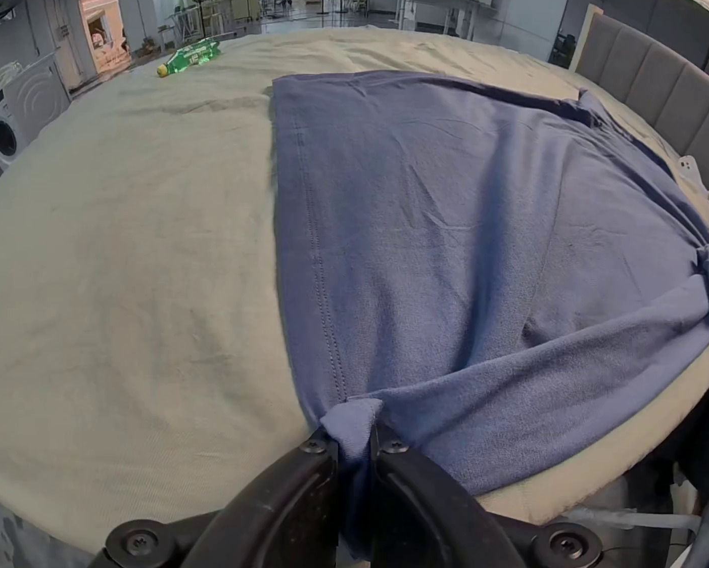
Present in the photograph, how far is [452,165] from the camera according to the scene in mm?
217

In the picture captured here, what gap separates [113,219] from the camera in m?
0.172

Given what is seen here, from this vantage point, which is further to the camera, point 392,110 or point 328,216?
point 392,110

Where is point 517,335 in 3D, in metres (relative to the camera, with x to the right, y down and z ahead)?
(0.093, 0.028, 0.145)

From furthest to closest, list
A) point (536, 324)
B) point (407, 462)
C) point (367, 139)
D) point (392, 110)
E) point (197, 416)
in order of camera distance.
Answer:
point (392, 110)
point (367, 139)
point (536, 324)
point (197, 416)
point (407, 462)

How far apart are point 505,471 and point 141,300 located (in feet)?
0.727

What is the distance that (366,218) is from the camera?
7.22 inches

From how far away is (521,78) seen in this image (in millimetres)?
458

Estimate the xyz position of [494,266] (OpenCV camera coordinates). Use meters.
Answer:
(0.087, -0.012, 0.166)

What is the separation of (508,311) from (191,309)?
0.586 ft

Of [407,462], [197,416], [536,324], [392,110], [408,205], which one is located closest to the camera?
[407,462]

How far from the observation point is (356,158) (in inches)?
8.35

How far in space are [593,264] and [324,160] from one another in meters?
0.233

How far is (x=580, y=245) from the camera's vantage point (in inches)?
7.52

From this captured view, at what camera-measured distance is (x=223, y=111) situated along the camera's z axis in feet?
0.862

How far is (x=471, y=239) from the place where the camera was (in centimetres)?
18.1

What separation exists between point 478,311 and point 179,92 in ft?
1.625

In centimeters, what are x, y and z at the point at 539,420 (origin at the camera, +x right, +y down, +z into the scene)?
(10.0, 7.2, 12.3)

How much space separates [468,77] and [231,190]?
441mm

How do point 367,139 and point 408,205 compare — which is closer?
point 408,205

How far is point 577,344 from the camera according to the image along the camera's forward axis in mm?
138

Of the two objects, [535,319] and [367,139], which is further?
[367,139]

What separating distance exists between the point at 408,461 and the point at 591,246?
239 millimetres
